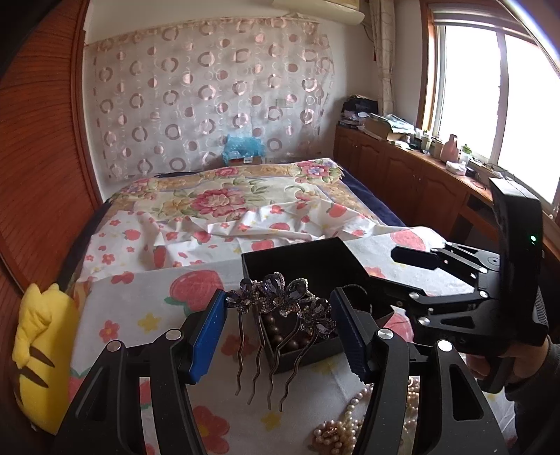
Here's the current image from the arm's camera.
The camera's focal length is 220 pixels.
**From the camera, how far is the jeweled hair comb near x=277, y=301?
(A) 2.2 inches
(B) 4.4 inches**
(B) 4.4 inches

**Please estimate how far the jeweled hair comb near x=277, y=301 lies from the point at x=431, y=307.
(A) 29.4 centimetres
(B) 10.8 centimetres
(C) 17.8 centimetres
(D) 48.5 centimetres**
(B) 10.8 centimetres

